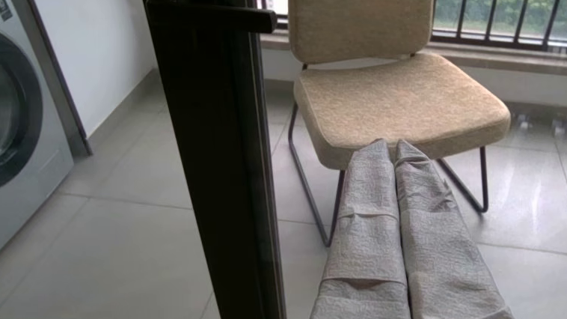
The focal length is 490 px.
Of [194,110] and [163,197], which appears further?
[163,197]

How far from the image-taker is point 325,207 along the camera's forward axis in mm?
1628

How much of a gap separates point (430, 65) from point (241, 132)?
1201mm

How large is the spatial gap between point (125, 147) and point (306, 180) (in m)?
0.720

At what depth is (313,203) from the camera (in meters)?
1.640

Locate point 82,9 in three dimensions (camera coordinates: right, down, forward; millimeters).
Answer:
(-678, -511, 1822)

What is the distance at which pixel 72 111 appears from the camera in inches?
70.43

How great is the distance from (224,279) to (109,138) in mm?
1435

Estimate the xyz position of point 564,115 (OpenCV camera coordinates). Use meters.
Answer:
(1.163, -0.183, 1.893)

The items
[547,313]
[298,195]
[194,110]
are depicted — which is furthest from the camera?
[298,195]

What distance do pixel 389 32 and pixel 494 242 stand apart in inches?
29.99

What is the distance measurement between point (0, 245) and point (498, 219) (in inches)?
59.93

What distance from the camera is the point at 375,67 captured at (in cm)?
164.0

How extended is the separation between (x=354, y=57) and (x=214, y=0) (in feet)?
3.987

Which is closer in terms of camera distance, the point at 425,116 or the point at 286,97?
the point at 425,116

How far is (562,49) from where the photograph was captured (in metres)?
1.859

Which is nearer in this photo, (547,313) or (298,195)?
(547,313)

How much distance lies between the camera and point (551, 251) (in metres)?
1.391

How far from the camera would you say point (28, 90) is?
1.563 m

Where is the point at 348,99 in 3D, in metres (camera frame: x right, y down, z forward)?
(0.200, -0.172, 1.454)

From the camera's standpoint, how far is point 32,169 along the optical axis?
5.283 feet

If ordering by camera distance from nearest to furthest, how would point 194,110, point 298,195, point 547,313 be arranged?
point 194,110
point 547,313
point 298,195

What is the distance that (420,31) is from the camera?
63.77 inches
